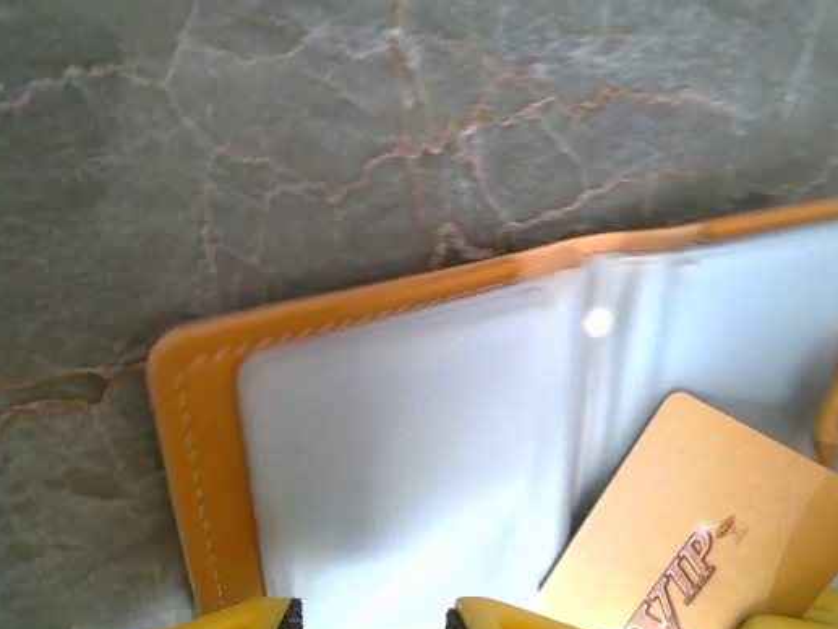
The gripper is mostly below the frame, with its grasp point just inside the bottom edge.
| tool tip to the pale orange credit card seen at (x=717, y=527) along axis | 37mm |
